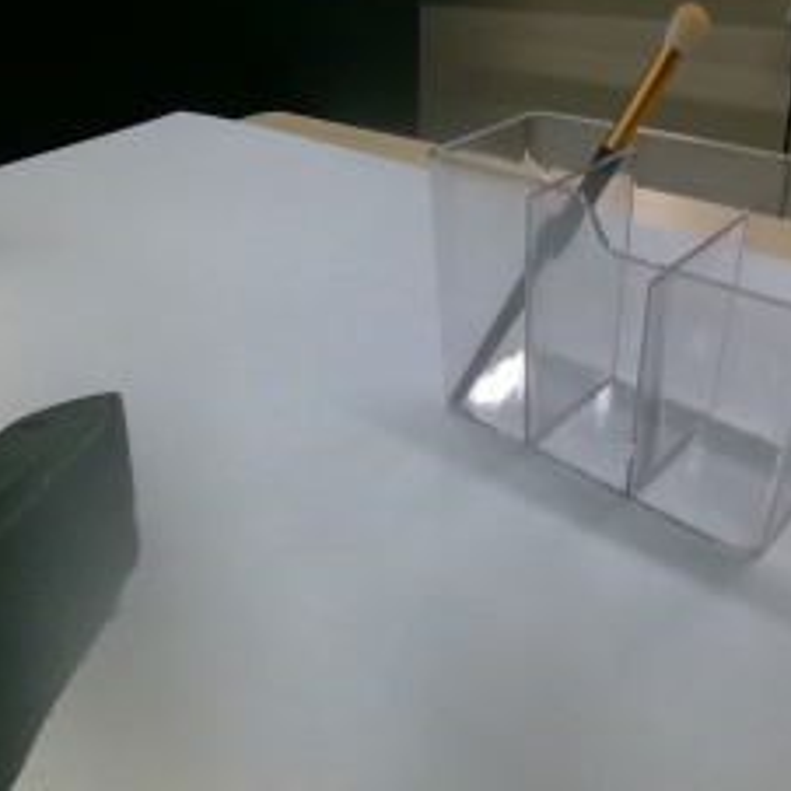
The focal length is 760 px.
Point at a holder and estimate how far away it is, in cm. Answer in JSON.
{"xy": [656, 274], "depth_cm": 20.0}
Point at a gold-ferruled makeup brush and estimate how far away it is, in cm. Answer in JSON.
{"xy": [691, 19], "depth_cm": 23.3}
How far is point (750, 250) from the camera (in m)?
0.238
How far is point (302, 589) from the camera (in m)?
0.224
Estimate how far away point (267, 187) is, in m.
0.517
